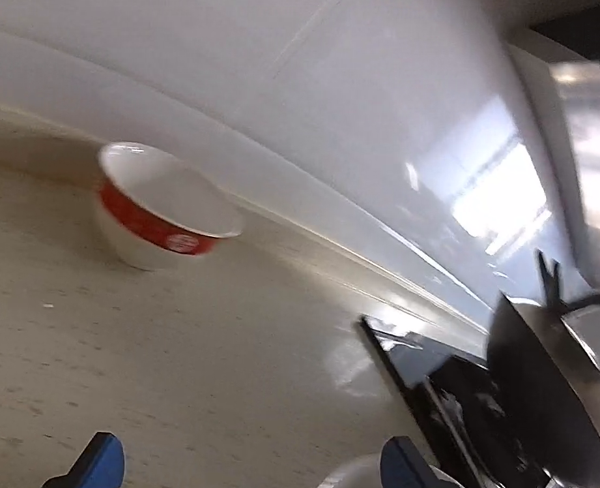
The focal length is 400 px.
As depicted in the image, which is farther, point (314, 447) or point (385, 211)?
point (385, 211)

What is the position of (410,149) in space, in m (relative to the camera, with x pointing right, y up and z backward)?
(0.124, 0.110, -0.434)

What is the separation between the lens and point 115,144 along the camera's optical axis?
24.9 centimetres

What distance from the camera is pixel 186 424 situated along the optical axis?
0.607ft

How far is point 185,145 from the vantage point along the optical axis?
32.3cm

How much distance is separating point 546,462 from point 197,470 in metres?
0.36

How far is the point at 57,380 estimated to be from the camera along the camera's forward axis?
0.15 m

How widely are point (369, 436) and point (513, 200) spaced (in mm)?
475

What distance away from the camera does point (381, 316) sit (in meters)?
0.51

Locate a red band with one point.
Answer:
[158, 226]

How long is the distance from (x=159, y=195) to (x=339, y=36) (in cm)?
20.2

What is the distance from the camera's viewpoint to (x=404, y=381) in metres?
0.40

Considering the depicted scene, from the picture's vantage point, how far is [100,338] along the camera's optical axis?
0.620 feet

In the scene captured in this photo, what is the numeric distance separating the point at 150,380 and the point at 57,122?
20.7 cm

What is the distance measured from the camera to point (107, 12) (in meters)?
0.23

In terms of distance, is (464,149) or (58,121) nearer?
(58,121)

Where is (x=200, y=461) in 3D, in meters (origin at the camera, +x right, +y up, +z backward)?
(-0.048, -0.106, -0.172)

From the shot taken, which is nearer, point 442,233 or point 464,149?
point 464,149
